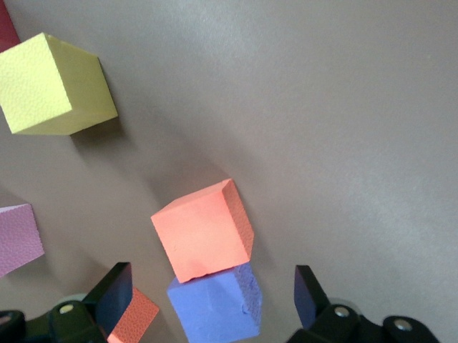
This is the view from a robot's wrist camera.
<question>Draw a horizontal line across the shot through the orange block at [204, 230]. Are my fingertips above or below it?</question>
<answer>The fingertips appear below the orange block at [204, 230] in the shot.</answer>
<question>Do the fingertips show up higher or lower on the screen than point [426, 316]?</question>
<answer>The fingertips are higher in the photo.</answer>
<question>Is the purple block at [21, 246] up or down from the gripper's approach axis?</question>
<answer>It's down.</answer>
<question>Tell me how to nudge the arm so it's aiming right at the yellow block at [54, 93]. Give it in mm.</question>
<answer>Jog 124 mm left and 120 mm up.</answer>
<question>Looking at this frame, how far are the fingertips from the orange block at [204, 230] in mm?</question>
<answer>About 54 mm straight-line.</answer>
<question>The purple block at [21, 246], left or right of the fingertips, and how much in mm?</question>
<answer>Should be 207 mm left.</answer>
